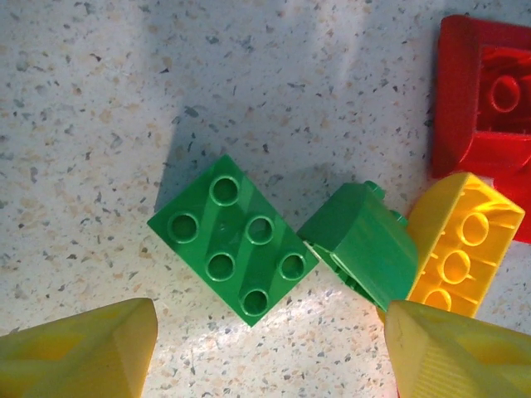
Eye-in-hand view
**How far must you still advance to be level with the smaller green brick seen at (221, 225)?**
~16mm

**Is the smaller green brick seen at (221, 225) on the gripper's right or left side?**
Left

